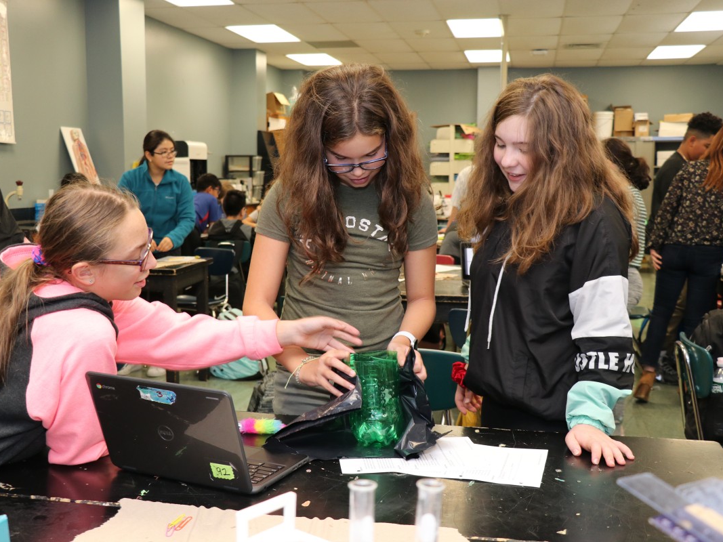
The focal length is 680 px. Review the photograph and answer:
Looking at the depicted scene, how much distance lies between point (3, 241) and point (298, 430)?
2.62m

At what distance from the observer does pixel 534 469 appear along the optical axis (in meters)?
1.17

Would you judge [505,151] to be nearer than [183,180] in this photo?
Yes

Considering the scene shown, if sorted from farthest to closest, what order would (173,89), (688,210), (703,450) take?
(173,89), (688,210), (703,450)

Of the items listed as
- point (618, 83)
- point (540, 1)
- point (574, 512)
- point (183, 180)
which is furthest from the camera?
point (618, 83)

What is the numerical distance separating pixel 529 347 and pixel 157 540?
800 mm

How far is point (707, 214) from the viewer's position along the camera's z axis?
384cm

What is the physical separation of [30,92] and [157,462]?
5.42m

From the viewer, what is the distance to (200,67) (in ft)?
28.9

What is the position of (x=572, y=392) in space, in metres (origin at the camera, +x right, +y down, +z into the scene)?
(0.40, 0.23, 1.29)

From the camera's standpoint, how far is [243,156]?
9.55m

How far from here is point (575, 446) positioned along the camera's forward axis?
1224mm

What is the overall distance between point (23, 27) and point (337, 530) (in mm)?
5786

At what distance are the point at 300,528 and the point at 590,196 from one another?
0.84 meters

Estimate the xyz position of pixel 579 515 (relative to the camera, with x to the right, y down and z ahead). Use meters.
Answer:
(0.32, 0.36, 1.01)

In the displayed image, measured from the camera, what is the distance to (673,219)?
3.97 meters

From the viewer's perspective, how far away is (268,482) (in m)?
1.10

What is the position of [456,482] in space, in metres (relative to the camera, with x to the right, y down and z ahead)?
(0.16, 0.35, 1.12)

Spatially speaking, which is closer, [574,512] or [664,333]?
[574,512]

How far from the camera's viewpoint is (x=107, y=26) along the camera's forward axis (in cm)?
627

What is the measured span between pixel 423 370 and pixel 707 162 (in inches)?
128

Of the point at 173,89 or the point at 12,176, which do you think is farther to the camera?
the point at 173,89

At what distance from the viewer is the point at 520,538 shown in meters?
0.94
